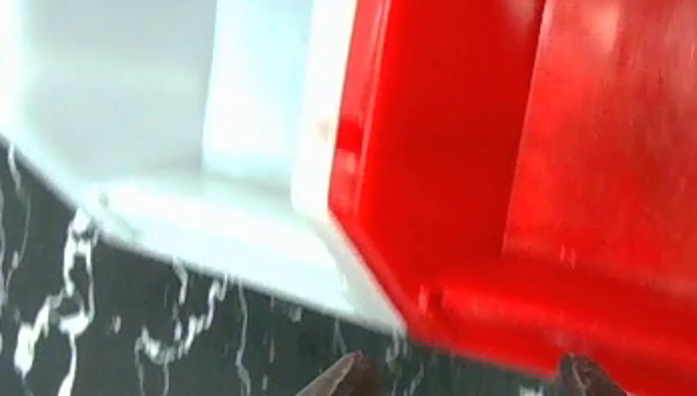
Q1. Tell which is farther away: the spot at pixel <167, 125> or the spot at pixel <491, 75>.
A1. The spot at pixel <167, 125>

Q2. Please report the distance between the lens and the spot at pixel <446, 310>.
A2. 21.7 centimetres

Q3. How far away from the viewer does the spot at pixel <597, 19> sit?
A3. 23.5 centimetres

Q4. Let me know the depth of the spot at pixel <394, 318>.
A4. 23.7 centimetres

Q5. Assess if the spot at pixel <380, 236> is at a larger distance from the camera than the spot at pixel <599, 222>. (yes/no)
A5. No

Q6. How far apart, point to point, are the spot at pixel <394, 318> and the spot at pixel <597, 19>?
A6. 9.9 centimetres

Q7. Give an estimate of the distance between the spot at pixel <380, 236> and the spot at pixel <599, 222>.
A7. 7.1 centimetres

